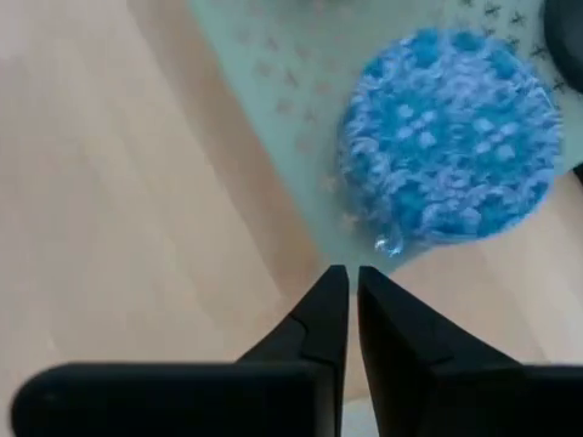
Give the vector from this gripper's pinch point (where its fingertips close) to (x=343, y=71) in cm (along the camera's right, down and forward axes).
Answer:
(0.1, -7.3, 3.7)

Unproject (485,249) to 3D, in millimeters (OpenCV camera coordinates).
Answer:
(142, 23, 279)

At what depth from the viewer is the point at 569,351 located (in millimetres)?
271

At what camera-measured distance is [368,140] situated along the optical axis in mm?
104

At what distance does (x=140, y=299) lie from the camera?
265 mm

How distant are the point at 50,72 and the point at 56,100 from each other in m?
0.021

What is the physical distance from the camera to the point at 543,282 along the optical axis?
278 millimetres

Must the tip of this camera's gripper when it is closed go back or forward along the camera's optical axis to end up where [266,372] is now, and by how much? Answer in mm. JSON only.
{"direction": "back", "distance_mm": 73}

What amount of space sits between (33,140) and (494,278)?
336mm

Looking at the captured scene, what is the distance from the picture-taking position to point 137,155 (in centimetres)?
27.7

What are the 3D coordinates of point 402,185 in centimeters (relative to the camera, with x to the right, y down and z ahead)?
(2.9, -0.9, 10.2)

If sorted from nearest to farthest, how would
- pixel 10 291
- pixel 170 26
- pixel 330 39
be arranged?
1. pixel 330 39
2. pixel 10 291
3. pixel 170 26

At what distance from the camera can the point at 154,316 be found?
0.264 m

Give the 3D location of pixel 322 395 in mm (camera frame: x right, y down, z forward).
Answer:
(4, 20, 45)

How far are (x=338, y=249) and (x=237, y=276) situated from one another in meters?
0.138

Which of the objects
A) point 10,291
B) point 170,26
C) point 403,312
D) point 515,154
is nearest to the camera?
point 403,312

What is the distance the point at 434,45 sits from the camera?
105 millimetres

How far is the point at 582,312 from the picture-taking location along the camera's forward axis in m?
0.276

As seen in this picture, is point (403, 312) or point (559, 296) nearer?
point (403, 312)

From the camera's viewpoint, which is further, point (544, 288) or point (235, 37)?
point (544, 288)

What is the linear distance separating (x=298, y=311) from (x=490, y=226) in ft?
0.189

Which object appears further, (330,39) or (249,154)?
(249,154)

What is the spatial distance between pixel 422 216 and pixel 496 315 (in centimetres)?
21.8

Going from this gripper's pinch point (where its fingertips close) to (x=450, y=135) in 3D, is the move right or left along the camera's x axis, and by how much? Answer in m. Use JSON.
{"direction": "right", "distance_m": 0.024}

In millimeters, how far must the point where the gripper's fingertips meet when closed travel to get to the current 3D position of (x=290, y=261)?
166

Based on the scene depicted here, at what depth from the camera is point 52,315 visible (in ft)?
0.858

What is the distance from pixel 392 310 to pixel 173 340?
0.717 feet
